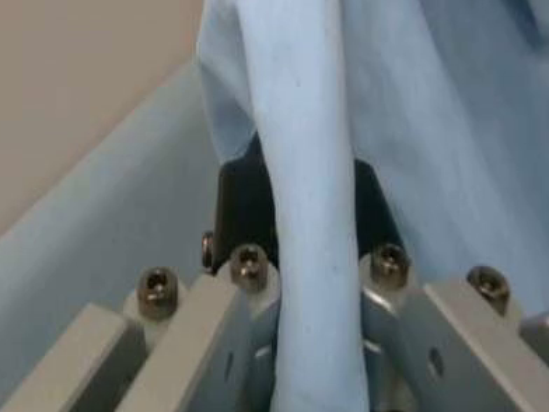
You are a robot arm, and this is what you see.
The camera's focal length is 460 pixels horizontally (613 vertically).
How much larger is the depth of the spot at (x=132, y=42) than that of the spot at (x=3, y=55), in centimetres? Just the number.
17.0
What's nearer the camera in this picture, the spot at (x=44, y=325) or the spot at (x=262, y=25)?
spot at (x=262, y=25)
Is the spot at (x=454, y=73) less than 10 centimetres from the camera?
no
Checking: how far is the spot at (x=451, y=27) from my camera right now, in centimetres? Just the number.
16.9
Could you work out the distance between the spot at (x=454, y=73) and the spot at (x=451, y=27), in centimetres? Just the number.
1.3
